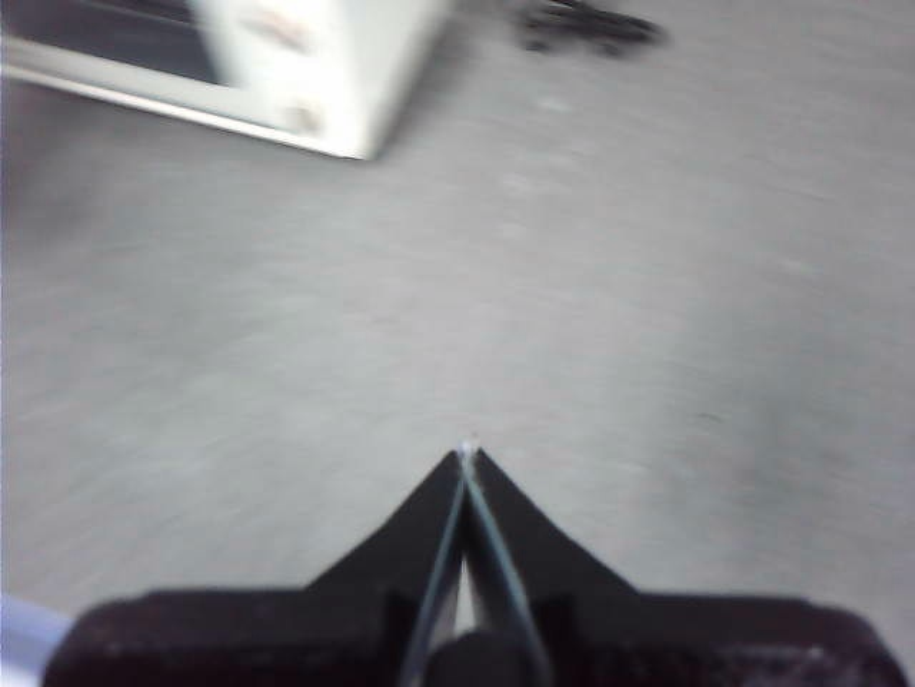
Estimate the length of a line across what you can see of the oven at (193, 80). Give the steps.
Actual span ≈ 33.1 cm
Edges: (25, 80), (415, 80)
Apparent span = 415 − 25 = 390 px
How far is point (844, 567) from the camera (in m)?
0.422
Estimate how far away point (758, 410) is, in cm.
46.5
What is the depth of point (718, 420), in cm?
46.2
